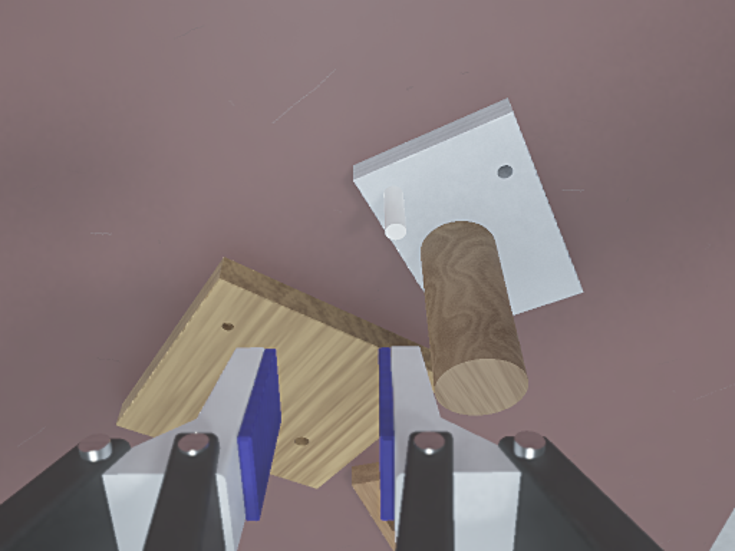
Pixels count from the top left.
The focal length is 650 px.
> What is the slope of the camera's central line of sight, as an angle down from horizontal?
47°
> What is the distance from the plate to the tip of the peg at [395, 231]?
23mm
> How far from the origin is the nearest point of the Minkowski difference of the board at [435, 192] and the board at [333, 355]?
22mm
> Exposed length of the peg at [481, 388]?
70mm
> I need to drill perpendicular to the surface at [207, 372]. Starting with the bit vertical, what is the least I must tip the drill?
0°
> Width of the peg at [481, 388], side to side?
31mm
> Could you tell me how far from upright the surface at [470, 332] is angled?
0°
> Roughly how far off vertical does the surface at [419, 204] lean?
90°
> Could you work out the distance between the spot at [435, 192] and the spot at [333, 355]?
100mm
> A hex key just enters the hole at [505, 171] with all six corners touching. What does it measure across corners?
6mm
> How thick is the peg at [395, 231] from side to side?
8mm
